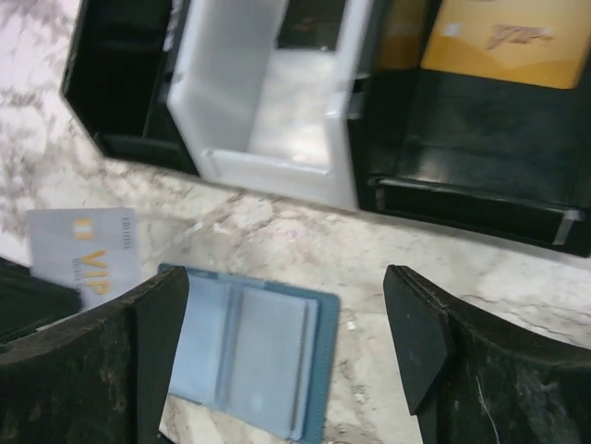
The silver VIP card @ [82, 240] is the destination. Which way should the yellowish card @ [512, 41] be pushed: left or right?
left
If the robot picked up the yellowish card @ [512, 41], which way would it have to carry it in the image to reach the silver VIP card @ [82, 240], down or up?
down
